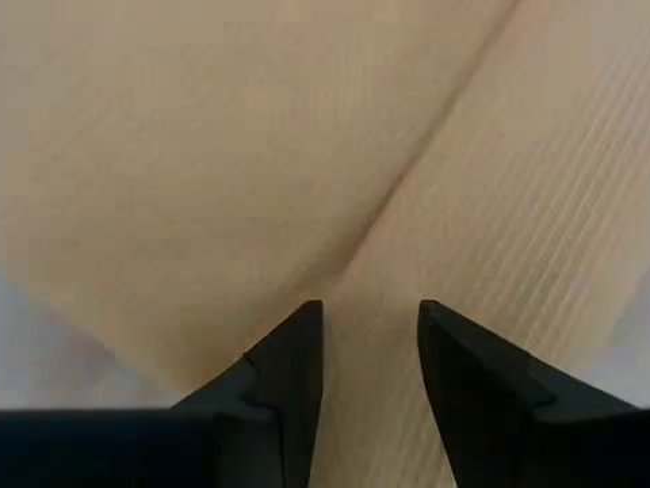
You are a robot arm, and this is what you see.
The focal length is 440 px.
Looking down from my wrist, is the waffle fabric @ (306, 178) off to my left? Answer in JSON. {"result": true}
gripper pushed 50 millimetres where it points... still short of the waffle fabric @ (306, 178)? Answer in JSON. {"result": false}
